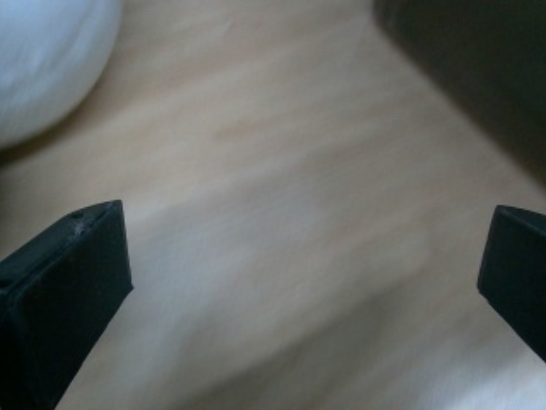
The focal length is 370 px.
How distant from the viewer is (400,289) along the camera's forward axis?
13.0 cm

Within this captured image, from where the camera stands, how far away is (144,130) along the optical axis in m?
0.16

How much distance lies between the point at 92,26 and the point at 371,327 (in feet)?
0.46

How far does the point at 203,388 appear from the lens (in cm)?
11.5

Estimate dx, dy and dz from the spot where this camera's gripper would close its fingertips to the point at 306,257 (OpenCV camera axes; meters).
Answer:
(0.003, 0.011, 0.021)

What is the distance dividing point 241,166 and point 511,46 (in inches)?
5.93

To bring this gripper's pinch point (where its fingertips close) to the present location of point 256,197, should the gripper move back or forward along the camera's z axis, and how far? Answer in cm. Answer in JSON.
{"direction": "forward", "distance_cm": 3.2}

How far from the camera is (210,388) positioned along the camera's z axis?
11.5cm

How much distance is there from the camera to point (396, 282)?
131 mm

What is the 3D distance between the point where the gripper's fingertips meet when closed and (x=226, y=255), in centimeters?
3.5

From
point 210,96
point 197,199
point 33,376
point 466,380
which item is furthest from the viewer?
point 210,96

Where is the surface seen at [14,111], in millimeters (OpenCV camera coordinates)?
(-88, -32, 124)

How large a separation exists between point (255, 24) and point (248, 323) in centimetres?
14.9

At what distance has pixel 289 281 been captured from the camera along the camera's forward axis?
0.13 m

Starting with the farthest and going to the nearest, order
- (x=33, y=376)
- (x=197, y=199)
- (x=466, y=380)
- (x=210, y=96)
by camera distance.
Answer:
(x=210, y=96), (x=197, y=199), (x=466, y=380), (x=33, y=376)

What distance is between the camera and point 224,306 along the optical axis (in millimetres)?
127

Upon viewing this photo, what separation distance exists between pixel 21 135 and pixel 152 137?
0.05 metres

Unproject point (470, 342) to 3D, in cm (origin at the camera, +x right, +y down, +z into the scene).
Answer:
(6.5, 4.5, 12.2)

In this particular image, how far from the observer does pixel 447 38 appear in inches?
7.39

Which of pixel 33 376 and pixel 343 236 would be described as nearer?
pixel 33 376

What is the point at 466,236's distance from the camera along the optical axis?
0.14 m

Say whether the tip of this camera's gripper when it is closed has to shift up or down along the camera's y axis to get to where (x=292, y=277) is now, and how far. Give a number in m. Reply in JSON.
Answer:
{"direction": "down", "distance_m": 0.018}

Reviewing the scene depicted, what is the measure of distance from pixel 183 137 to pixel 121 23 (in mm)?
84

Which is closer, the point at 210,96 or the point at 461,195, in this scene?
the point at 461,195

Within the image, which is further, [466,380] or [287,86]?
[287,86]

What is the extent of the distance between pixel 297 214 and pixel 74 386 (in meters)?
0.09

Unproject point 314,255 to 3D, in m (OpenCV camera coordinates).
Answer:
(0.015, 0.018, 0.135)
